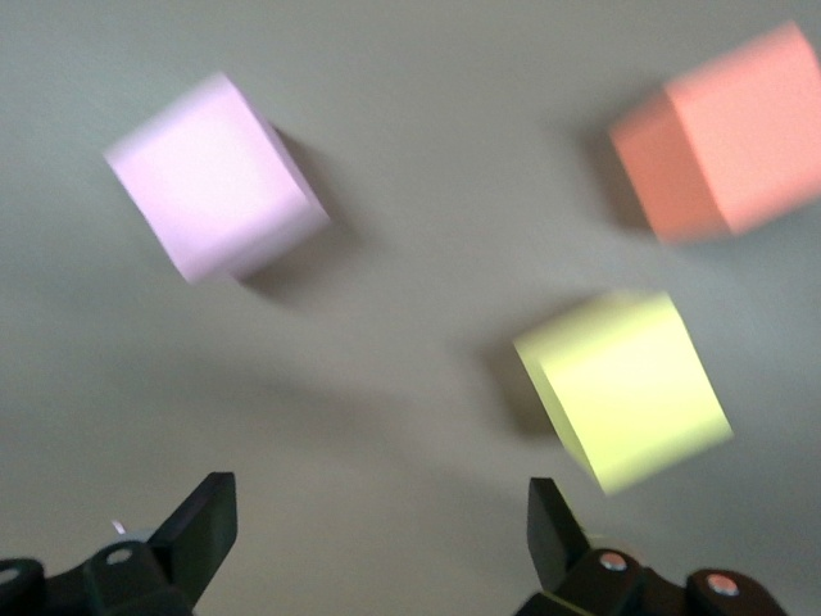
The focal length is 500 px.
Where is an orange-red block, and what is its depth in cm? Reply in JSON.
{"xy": [726, 134], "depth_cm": 20.6}
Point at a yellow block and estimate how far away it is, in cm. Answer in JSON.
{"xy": [625, 388], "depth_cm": 21.2}
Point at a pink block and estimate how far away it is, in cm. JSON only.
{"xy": [212, 177], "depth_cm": 20.7}
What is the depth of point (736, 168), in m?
0.207
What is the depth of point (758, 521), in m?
0.282
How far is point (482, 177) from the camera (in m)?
0.267
